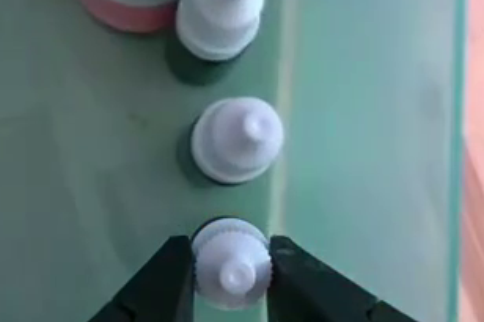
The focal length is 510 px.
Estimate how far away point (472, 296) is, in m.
0.152
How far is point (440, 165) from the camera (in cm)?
15.3
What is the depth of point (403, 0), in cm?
15.4
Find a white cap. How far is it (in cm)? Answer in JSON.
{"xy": [219, 10], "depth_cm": 10.3}
